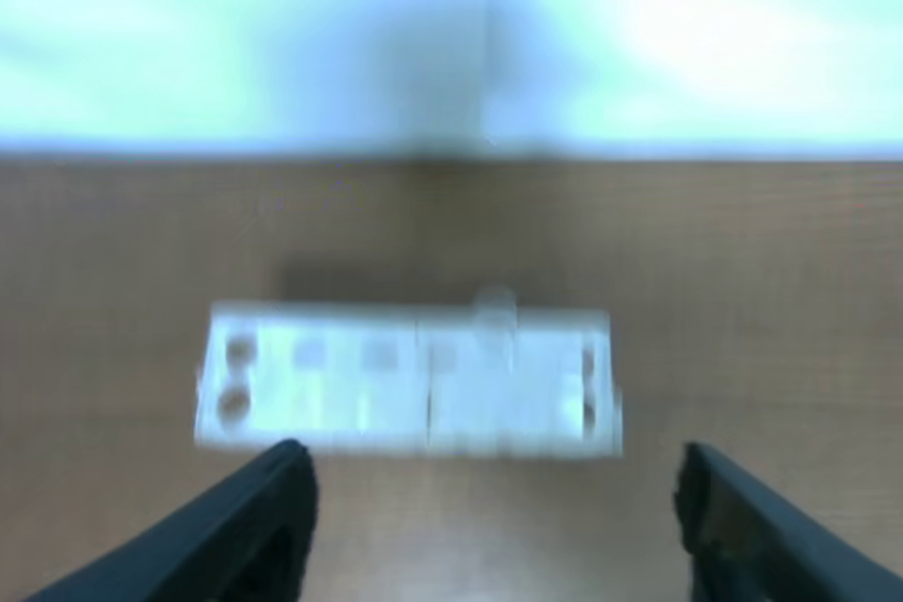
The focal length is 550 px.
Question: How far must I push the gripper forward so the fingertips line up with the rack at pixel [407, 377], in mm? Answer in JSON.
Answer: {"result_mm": 118}

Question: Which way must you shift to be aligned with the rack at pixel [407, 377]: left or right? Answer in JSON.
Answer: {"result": "left"}

